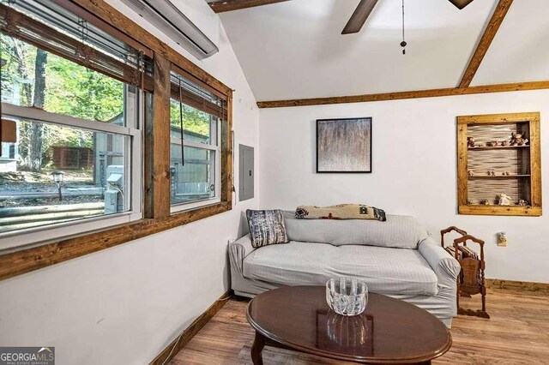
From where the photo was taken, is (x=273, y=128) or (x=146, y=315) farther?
(x=273, y=128)

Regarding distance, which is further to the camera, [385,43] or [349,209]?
[349,209]

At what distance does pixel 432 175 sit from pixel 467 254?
103 cm

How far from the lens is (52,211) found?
51.6 inches

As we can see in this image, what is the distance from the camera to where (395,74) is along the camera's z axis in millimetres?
3086

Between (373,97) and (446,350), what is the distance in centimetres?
285

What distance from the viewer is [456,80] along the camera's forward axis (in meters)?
3.05

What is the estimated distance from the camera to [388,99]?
338 cm

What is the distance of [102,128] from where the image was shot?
1.49m

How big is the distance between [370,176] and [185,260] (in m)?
2.46

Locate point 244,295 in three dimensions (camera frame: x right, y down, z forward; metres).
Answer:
(-0.30, 1.16, 2.75)

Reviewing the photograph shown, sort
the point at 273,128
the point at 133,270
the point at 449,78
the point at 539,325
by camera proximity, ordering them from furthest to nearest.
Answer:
the point at 273,128
the point at 449,78
the point at 539,325
the point at 133,270

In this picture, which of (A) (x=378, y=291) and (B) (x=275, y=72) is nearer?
(A) (x=378, y=291)

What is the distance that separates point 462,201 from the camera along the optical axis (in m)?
3.16

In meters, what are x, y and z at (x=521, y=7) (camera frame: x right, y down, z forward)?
(2.07, -1.47, 2.25)

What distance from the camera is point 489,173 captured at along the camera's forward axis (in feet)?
10.4

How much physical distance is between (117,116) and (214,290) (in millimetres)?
1713

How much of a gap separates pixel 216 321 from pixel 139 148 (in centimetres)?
163

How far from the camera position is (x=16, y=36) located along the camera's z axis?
3.50 feet

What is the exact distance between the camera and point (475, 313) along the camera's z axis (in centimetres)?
246

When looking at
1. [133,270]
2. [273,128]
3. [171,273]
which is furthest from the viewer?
[273,128]

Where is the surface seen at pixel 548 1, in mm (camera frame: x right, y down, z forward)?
(2241, -1483, 2193)

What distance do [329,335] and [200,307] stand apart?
1.30 meters
